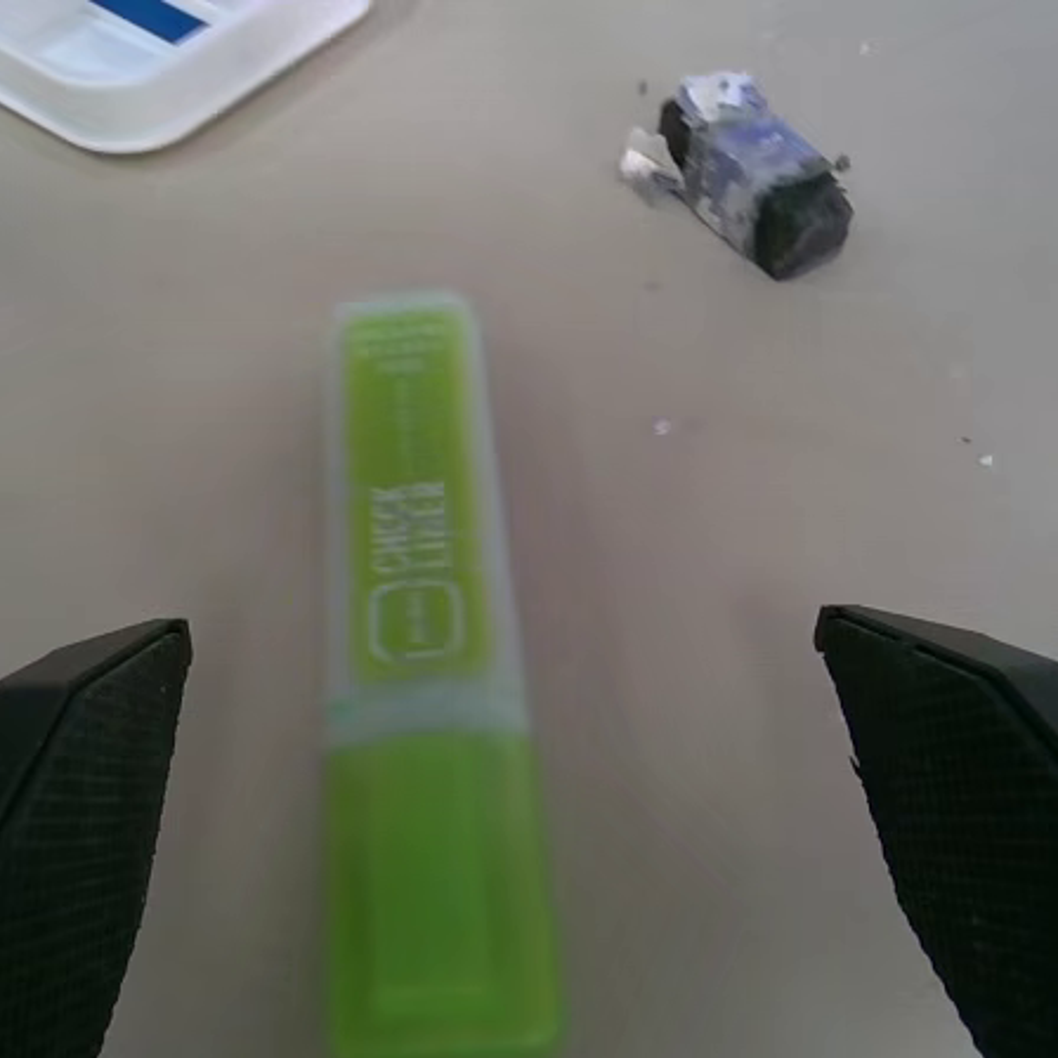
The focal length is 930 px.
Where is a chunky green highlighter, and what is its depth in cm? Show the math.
Pixel: (423, 686)
Edges: (328, 681), (521, 677)
Apparent span = √((521 - 328)² + (681 - 677)²) = 193 px
Actual span ≈ 2.2 cm
Depth = focal length × actual span / apparent span = 930 × 2.2 / 193 = 10.6 cm
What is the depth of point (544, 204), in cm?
16.6
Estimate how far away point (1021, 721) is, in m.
0.068
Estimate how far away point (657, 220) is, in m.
0.163
